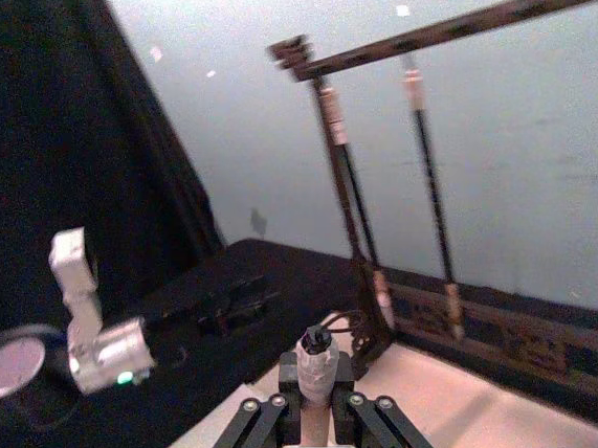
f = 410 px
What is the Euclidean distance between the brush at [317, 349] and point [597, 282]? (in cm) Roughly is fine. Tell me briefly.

The distance separating the brush at [317, 349] and point [597, 282] is roughly 45 centimeters.

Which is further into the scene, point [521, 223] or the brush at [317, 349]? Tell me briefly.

Of the pair point [521, 223] and the brush at [317, 349], the one farther out is point [521, 223].

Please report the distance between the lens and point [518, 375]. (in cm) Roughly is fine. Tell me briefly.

Along the camera's viewing axis, point [518, 375] is 41 centimeters out.

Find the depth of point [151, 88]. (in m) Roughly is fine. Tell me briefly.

The z-distance from the camera to point [151, 88] is 0.96 meters.

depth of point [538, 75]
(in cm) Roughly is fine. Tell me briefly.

Relative to the camera, point [538, 75] sits at a depth of 39 centimeters.

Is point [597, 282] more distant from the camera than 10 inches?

yes

